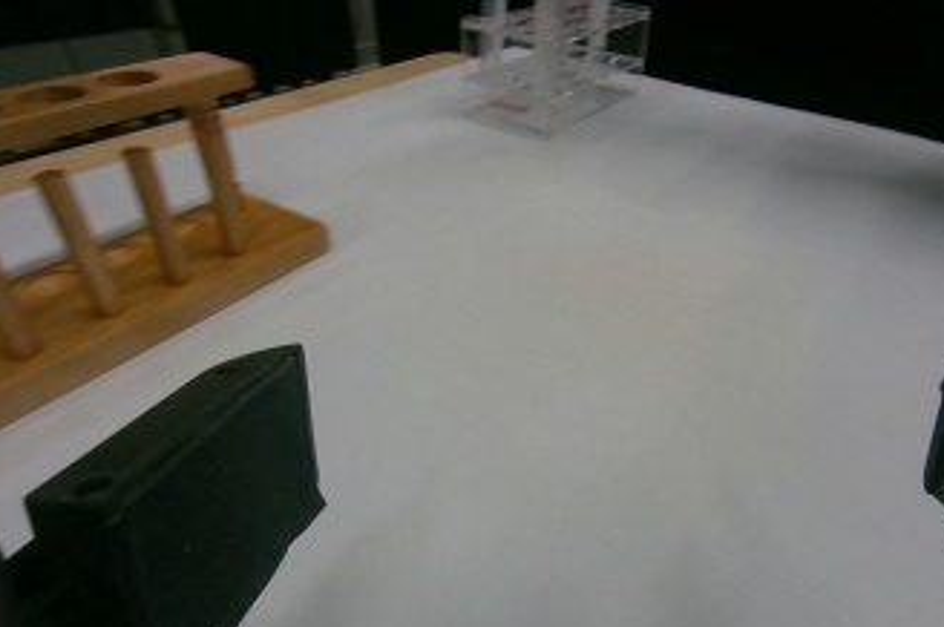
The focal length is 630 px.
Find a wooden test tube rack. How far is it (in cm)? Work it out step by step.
Pixel: (50, 323)
Opposite edges: (16, 91), (144, 348)
Size in the image = √((144 - 16)² + (348 - 91)²) = 287 px
True size ≈ 10.6 cm
Distance from the camera = focal length · true size / size in the image = 630 · 10.6 / 287 = 23.3 cm
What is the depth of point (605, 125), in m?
0.51
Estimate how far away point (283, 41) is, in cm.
226.5
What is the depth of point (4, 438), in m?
0.21
